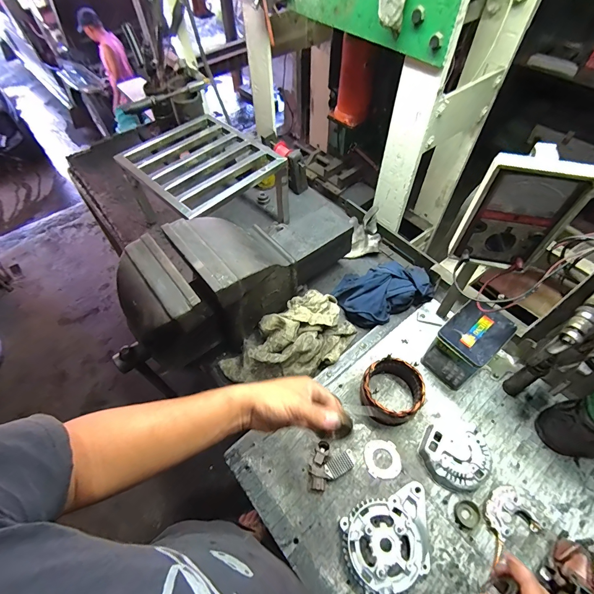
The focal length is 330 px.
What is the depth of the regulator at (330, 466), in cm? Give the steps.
Endpoints: (321, 439), (321, 492)
Actual size ≈ 9.4 cm
Size in the image = 492 − 439 = 53 px
Depth = focal length × actual size ÷ size in the image = 330 × 9.4 ÷ 53 = 58.5 cm
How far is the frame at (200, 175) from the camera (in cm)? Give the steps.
Endpoints: (114, 158), (287, 163)
Actual size ≈ 45.0 cm
Size in the image = √((287 − 114)² + (163 − 158)²) = 173 px
Depth = focal length × actual size ÷ size in the image = 330 × 45.0 ÷ 173 = 85.8 cm
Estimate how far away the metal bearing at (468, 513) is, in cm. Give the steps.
Endpoints: (467, 500), (467, 530)
Actual size ≈ 5.0 cm
Size in the image = 530 − 500 = 30 px
Depth = focal length × actual size ÷ size in the image = 330 × 5.0 ÷ 30 = 55.0 cm
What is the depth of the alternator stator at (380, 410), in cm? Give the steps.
Endpoints: (390, 355), (390, 426)
Actual size ≈ 13.6 cm
Size in the image = 426 − 355 = 71 px
Depth = focal length × actual size ÷ size in the image = 330 × 13.6 ÷ 71 = 63.2 cm
